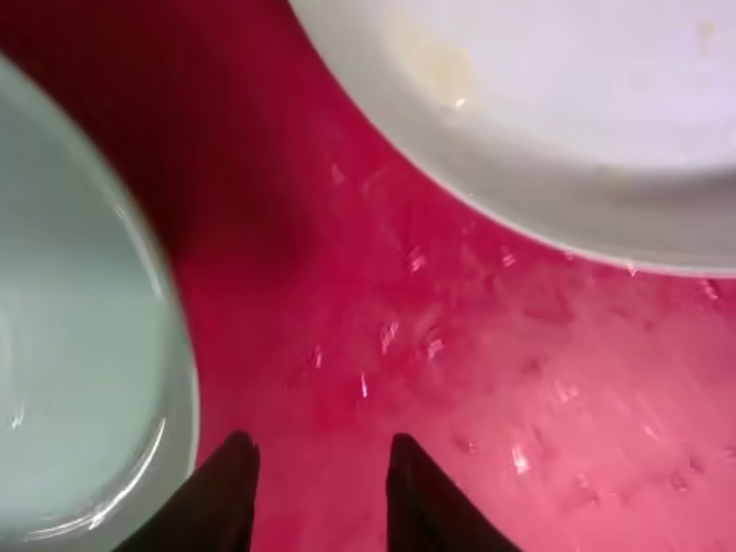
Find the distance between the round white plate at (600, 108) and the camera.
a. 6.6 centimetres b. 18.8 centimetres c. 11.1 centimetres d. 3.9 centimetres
c
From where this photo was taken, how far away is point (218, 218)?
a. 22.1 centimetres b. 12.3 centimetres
b
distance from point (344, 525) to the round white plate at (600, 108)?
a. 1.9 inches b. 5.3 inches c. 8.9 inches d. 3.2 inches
b
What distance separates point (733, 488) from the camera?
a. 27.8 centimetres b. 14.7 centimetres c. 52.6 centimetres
b
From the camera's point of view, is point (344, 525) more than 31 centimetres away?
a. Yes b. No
b
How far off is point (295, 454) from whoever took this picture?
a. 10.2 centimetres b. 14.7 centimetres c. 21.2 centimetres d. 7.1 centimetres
b
